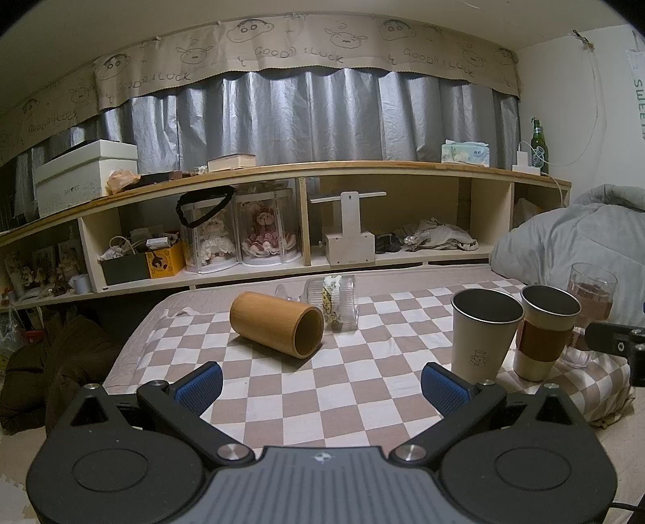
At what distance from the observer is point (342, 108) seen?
3.113 feet

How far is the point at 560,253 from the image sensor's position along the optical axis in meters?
0.584

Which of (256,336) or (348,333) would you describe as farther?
(348,333)

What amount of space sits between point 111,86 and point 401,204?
1.247m

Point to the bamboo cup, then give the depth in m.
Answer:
(277, 323), 0.373 m

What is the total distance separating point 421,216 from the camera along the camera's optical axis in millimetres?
1069

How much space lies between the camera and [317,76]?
887 millimetres

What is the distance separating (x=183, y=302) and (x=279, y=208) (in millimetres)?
368

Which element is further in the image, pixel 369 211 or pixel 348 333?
pixel 369 211

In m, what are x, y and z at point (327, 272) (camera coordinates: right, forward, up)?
(0.017, 0.847, 0.060)

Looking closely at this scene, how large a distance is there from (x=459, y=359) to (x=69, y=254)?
4.068ft

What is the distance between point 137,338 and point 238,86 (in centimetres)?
89.5

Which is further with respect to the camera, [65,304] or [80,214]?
[65,304]

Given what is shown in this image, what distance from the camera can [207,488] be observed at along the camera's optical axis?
4.7cm

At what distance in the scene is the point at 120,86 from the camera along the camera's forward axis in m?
0.757

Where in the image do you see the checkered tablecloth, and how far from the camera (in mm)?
(323, 387), 337 mm

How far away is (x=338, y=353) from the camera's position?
0.398m

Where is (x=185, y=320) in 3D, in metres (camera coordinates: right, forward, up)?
(-0.243, 0.500, -0.048)

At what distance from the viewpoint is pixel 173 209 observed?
958 mm

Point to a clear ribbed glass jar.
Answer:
[333,302]
